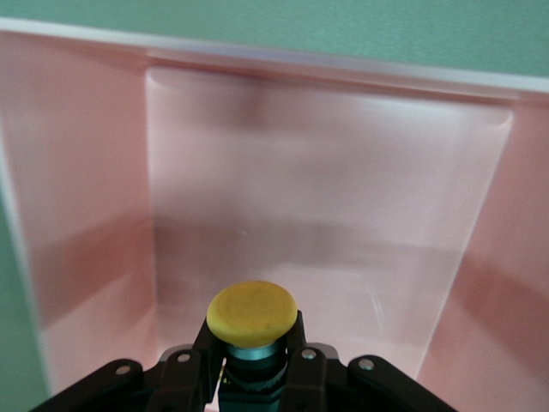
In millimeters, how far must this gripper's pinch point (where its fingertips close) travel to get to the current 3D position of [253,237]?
83

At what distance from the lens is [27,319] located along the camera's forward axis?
11.93 inches

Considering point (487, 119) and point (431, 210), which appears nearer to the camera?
point (487, 119)

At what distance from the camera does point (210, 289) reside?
0.855 ft

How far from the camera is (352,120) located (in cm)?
19.8

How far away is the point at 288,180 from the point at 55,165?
12.9 cm

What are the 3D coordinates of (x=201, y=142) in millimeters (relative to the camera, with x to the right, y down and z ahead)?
(-49, -42, 215)

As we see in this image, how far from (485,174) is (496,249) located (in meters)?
0.045

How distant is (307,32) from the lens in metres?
0.184

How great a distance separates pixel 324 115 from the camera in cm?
19.9

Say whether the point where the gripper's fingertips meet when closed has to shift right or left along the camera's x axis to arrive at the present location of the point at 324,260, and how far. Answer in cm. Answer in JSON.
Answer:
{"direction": "right", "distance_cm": 4.5}

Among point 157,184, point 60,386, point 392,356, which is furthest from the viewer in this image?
point 392,356

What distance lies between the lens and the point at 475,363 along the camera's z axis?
0.191 metres

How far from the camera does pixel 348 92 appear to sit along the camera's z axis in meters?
0.191

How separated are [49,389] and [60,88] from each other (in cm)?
16.0

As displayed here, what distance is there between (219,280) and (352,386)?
0.166m

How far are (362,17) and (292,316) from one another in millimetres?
158

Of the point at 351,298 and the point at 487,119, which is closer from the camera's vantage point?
the point at 487,119

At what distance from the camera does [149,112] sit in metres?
0.210

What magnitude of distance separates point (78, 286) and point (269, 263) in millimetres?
122

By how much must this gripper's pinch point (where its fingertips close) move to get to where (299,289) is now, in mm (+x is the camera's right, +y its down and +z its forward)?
(28, 2, 85)

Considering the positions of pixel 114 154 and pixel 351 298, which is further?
pixel 351 298

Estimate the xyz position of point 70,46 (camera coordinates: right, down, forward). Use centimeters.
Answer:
(-9.2, -7.2, 14.8)

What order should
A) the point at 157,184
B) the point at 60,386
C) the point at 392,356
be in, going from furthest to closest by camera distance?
the point at 392,356 → the point at 157,184 → the point at 60,386

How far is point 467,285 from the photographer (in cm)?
20.8

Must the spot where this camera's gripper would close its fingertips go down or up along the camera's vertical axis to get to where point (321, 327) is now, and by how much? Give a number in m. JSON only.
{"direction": "down", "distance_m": 0.034}

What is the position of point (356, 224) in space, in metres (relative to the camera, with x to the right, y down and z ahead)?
(0.054, 0.011, 0.223)
